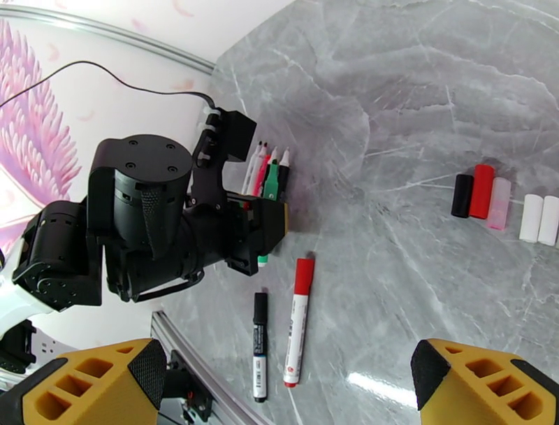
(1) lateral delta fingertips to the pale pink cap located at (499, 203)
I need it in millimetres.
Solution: Close to 145 mm to the right.
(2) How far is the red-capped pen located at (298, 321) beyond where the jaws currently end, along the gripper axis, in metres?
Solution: Around 0.152 m forward.
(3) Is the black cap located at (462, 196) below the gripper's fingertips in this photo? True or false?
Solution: False.
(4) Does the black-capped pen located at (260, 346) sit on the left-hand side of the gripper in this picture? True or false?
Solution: True.
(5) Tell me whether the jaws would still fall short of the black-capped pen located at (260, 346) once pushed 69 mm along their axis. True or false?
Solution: True.
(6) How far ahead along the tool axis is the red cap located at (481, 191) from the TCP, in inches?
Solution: 4.2 in along the approach axis.
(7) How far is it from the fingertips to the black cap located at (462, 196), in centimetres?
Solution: The black cap located at (462, 196) is 17.1 cm away.
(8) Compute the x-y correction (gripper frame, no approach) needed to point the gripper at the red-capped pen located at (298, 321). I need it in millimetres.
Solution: To line the gripper up with the red-capped pen located at (298, 321) in its own frame, it should move 10 mm to the right and 148 mm down.
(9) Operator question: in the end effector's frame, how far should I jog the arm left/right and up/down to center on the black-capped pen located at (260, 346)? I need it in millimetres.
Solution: To line the gripper up with the black-capped pen located at (260, 346) in its own frame, it should move 35 mm to the left and 211 mm down.
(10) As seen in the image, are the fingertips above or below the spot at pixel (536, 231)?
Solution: The fingertips appear below the spot at pixel (536, 231) in the image.
